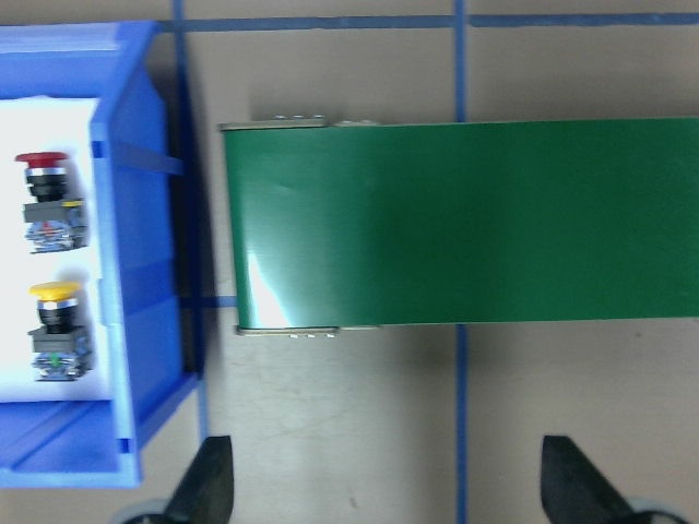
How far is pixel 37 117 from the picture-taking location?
412 mm

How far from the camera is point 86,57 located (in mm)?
376

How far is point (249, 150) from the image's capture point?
37.7 cm

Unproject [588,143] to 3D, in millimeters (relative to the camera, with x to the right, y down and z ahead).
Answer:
(176, -90, 377)

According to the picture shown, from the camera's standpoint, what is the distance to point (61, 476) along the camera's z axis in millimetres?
333

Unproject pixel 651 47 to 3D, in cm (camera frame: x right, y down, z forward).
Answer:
(25.9, -18.8, 43.6)

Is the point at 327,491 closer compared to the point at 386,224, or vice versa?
the point at 386,224

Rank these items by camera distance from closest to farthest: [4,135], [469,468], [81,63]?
[81,63] < [4,135] < [469,468]

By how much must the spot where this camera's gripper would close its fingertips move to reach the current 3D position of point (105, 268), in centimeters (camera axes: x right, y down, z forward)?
(-16.6, -5.5, 15.5)

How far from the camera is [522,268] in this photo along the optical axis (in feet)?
1.27

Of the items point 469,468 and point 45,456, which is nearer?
point 45,456

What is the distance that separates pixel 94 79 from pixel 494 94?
328 mm

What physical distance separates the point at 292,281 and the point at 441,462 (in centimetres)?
23.4

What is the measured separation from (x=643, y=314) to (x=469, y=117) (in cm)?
21.4

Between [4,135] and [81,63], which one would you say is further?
[4,135]

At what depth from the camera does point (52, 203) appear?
0.39 m

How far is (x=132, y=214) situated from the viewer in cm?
34.2

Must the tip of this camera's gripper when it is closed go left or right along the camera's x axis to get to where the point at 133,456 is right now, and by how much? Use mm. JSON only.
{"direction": "left", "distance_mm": 155}

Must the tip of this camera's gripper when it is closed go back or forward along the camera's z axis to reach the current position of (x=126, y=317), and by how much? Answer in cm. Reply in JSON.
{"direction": "forward", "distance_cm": 17.2}

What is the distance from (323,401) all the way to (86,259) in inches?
9.46

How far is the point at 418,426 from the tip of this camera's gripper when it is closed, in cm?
32.9

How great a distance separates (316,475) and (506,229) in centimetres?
28.7

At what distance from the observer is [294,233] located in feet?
1.26

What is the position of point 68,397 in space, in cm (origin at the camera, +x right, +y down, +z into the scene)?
(-24.5, 11.6, 43.6)

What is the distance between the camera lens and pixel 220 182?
44.7 cm

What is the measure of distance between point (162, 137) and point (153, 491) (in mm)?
329

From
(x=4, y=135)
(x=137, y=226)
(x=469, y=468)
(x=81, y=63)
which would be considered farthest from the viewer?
(x=469, y=468)
